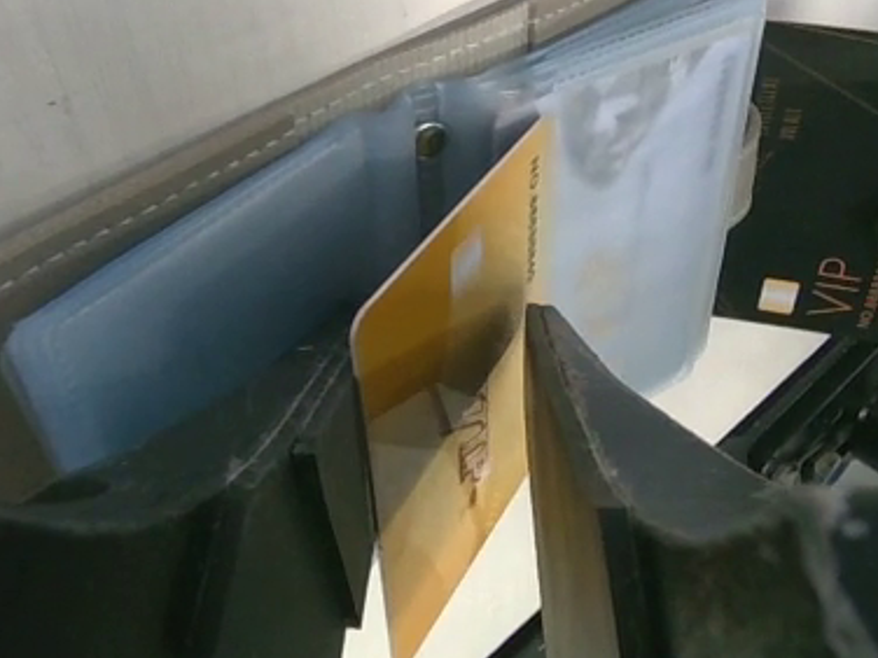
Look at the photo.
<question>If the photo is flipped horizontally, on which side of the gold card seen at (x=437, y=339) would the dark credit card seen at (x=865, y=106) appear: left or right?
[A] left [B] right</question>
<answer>[A]</answer>
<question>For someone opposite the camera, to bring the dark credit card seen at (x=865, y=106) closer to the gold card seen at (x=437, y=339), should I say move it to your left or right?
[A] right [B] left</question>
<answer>[A]</answer>
